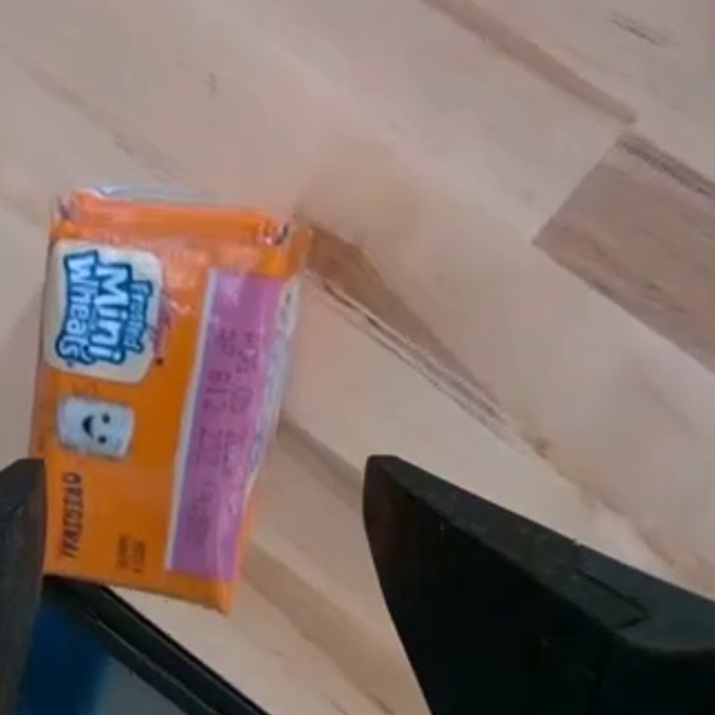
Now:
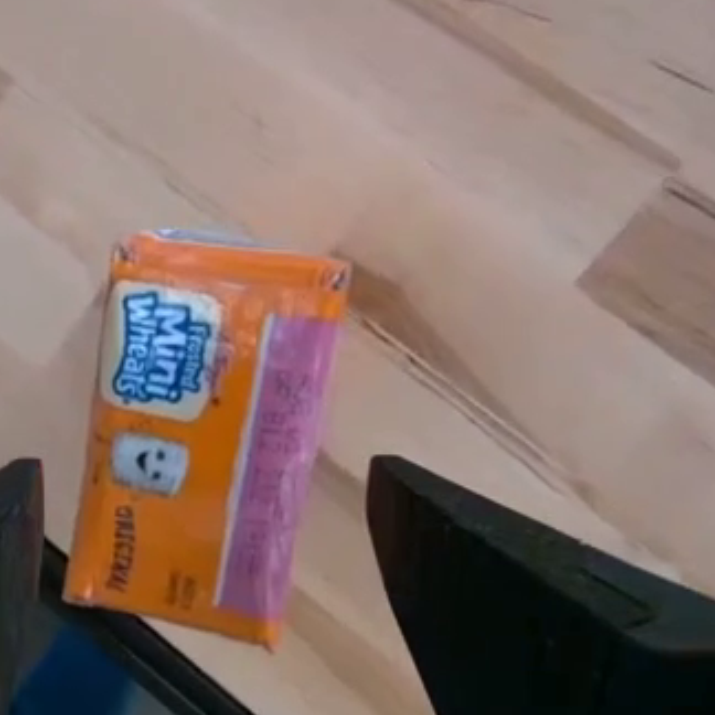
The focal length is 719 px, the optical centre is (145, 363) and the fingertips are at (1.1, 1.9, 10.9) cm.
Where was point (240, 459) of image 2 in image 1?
[185, 419]
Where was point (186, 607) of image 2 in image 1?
[138, 571]
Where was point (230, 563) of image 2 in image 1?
[180, 526]
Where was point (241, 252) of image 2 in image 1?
[182, 207]
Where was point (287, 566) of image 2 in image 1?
[239, 526]
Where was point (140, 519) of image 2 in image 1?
[88, 484]
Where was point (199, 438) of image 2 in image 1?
[144, 399]
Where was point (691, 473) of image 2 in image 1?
[645, 426]
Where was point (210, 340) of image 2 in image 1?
[153, 299]
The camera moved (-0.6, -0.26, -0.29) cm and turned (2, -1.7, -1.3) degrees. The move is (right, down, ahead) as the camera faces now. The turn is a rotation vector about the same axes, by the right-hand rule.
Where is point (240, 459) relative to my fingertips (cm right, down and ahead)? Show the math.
Same point in image 1: (185, 419)
Lens distortion: small
With the camera's turn undone = (185, 419) rotated by (-2, 1.7, 1.3) degrees = (205, 446)
Parallax in x = 205 − 240 = -35 px
Pixels from centre = 205 − 145 = 60 px
Depth = (focal length × move right − pixels from centre × move ahead) ÷ parallax = (719 × (-0.6) − 60 × (-0.29)) ÷ (-35) = (-431.4 − (-17.4)) ÷ (-35) = -414 ÷ (-35) = 11.8 cm
Right of the camera = (x − centre x) × depth ÷ focal length = (240 − 145) × 11.8 ÷ 719 = 1.6 cm
Down from the camera = (y − centre y) × depth ÷ focal length = (459 − 363) × 11.8 ÷ 719 = 1.6 cm
From the fingertips = (right, down, depth) − fingertips = (1.6, 1.6, 11.8) − (1.1, 1.9, 10.9) = (0.5, -0.3, 0.9) cm
If I closed now, would that point be between the fingertips? maybe
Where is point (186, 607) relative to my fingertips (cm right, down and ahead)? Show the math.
Same point in image 1: (138, 571)
Lens distortion: small
With the camera's turn undone = (138, 571) rotated by (-2, 1.7, 1.3) degrees = (154, 599)
Parallax in x = 154 − 186 = -32 px
Pixels from centre = 154 − 145 = 9 px
Depth = (focal length × move right − pixels from centre × move ahead) ÷ parallax = (719 × (-0.6) − 9 × (-0.29)) ÷ (-32) = (-431.4 − (-2.61)) ÷ (-32) = -428.79 ÷ (-32) = 13.4 cm
Right of the camera = (x − centre x) × depth ÷ focal length = (186 − 145) × 13.4 ÷ 719 = 0.8 cm
Down from the camera = (y − centre y) × depth ÷ focal length = (607 − 363) × 13.4 ÷ 719 = 4.5 cm
From the fingertips = (right, down, depth) − fingertips = (0.8, 4.5, 13.4) − (1.1, 1.9, 10.9) = (-0.3, 2.6, 2.5) cm
If I closed now, would that point be between the fingertips? no
